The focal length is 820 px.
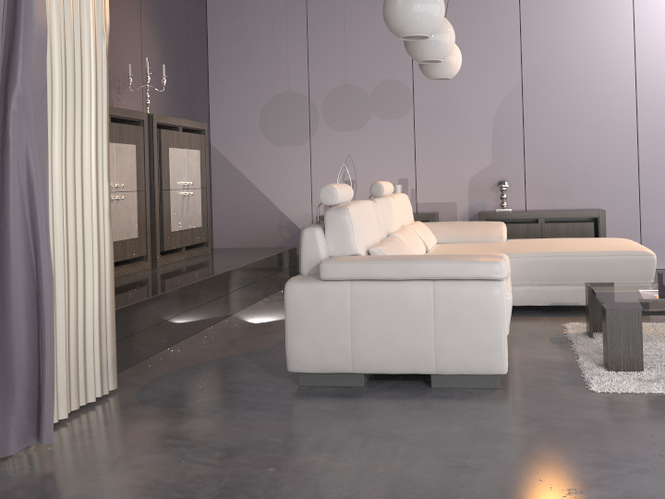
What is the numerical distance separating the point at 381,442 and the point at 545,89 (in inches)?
206

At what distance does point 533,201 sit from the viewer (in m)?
7.37

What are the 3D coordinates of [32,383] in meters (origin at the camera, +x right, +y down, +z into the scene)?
(-0.96, 0.43, 2.74)

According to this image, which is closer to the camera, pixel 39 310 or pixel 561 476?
pixel 561 476

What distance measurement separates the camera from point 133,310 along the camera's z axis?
4.09 metres

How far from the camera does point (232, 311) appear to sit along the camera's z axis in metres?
5.53

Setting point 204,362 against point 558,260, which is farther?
point 558,260

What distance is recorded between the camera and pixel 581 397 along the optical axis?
322cm

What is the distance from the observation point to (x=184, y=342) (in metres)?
4.64

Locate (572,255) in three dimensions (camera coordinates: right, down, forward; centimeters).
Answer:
(148, 4, 501)

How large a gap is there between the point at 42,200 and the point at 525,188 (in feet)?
17.8

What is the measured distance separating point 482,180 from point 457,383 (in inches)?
168

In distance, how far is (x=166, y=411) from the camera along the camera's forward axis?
3.26 m

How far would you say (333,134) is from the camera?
7696 millimetres

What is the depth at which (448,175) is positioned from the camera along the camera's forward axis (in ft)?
24.6

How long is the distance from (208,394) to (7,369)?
0.99 metres

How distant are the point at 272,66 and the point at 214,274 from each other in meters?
3.18

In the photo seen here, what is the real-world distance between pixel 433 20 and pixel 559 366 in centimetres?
171

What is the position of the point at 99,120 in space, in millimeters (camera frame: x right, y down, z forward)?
(-965, -535, 3397)

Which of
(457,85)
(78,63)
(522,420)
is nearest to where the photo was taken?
(522,420)

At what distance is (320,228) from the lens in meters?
3.72

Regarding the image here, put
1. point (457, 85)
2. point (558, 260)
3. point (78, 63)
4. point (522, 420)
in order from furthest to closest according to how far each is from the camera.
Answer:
point (457, 85), point (558, 260), point (78, 63), point (522, 420)

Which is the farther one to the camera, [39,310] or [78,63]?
[78,63]
